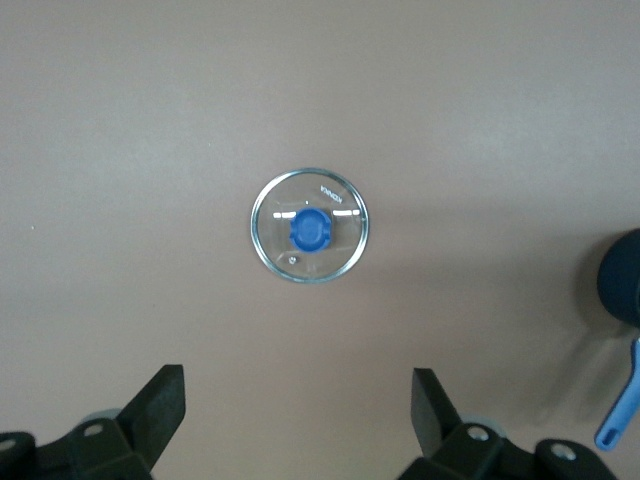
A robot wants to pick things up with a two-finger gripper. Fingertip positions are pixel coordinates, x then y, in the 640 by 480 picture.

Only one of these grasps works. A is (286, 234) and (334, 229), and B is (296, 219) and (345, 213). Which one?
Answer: A

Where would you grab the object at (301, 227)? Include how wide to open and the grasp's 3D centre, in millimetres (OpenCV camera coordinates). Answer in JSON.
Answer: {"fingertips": [[282, 229], [337, 227]], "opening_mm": 76, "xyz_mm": [-18, -22, 547]}

